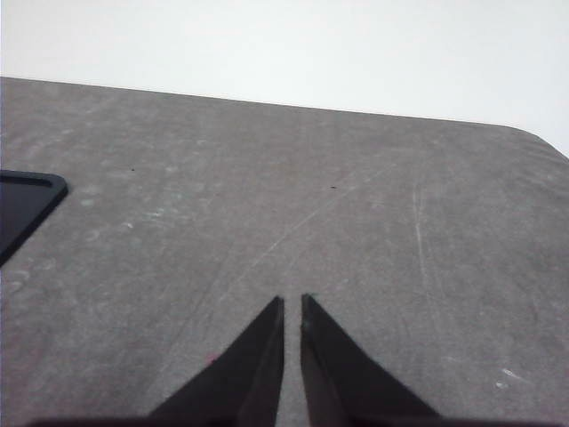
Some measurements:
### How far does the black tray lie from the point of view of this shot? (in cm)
37.2 centimeters

